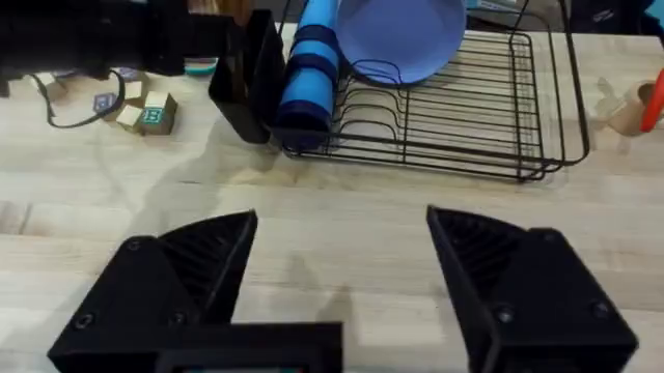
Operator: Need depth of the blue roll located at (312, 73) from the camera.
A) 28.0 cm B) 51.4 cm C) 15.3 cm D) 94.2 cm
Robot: B
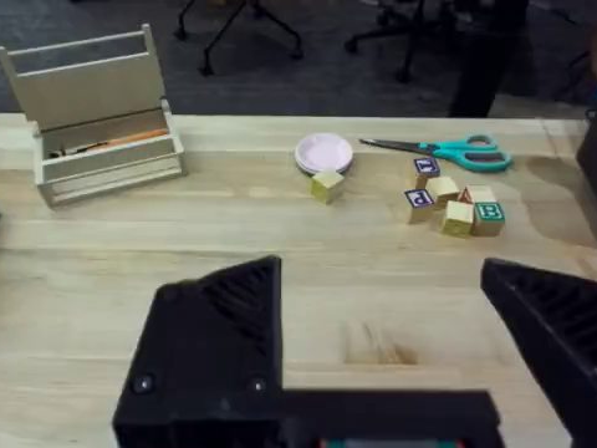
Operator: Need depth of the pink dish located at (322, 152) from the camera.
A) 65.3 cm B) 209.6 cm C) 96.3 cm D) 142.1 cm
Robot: A
